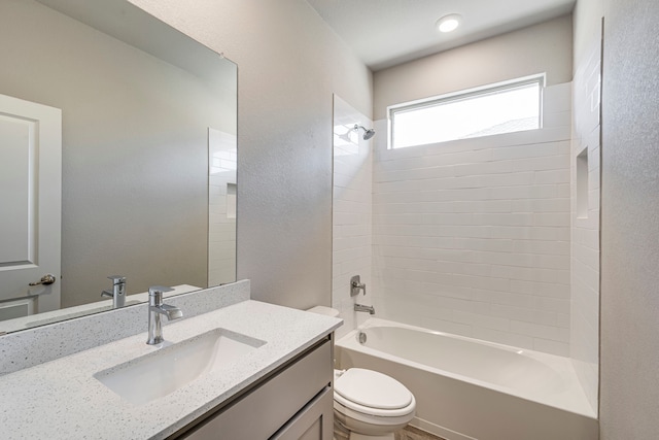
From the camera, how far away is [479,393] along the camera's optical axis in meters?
1.66

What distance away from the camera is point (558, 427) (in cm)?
148

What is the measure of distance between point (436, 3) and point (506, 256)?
1867mm

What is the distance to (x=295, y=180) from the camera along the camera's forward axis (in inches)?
71.5

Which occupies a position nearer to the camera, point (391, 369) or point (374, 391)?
point (374, 391)

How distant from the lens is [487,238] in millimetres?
2295

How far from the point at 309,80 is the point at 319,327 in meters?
1.60

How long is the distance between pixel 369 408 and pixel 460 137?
83.5 inches

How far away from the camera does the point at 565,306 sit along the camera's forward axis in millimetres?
2047

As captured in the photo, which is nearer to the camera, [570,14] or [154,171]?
[154,171]

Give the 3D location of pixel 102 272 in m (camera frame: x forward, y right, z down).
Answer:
(0.99, -0.78, 0.18)

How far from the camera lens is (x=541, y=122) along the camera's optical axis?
2.13m

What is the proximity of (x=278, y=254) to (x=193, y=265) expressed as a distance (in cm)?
52

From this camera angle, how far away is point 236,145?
143cm

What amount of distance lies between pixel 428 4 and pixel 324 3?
0.69 meters

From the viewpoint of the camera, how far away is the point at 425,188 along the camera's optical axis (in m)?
2.53

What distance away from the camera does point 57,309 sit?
0.89m

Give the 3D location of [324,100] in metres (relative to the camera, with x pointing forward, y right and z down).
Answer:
(2.11, -0.03, -0.87)

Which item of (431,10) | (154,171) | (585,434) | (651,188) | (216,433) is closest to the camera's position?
(216,433)

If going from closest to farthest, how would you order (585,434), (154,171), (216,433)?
1. (216,433)
2. (154,171)
3. (585,434)

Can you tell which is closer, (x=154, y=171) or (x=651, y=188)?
(x=651, y=188)

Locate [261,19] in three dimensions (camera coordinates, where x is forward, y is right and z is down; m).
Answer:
(1.56, -0.37, -1.09)

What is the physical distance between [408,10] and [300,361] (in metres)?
2.24
